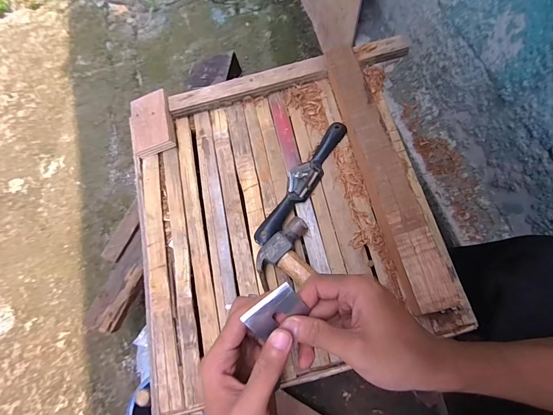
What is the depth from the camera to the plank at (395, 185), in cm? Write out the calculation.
Edges: (342, 47), (438, 313)
Actual span parallel to the image plane ≈ 33.2 cm
Span in the image = √((438 − 342)² + (313 − 47)²) = 283 px
Focal length ≈ 320 px
Depth = focal length × actual span / span in the image = 320 × 33.2 / 283 = 37.5 cm
